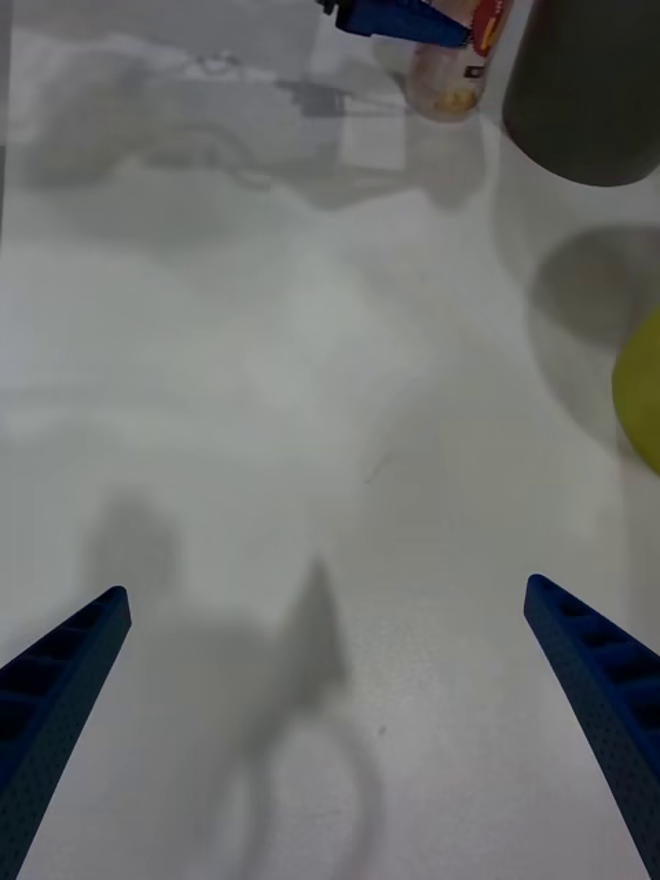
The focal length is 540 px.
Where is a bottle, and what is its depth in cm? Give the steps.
Pixel: (439, 84)
Edge pixels: (420, 45), (485, 64)
Apparent size = √((485 − 420)² + (64 − 45)²) = 68 px
Real size ≈ 6.0 cm
Depth = focal length × real size / apparent size = 540 × 6.0 / 68 = 47.6 cm
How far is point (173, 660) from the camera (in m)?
0.29
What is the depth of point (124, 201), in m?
0.41
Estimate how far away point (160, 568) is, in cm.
31.1
